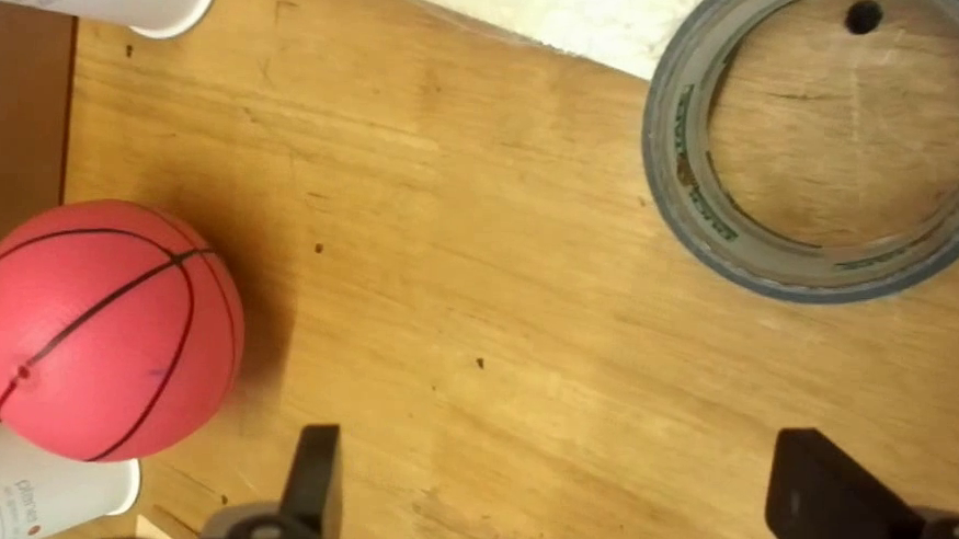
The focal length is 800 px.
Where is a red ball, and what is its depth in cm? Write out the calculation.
Position in the image: (103, 308)
Edge pixels: (103, 201), (103, 460)
Size in pixels = 460 - 201 = 259 px
True size: about 10.6 cm
Distance = focal length * true size / size in pixels = 800 * 10.6 / 259 = 32.7 cm
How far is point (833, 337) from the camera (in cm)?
25.9
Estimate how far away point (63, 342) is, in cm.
30.1
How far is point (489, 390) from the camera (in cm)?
33.6
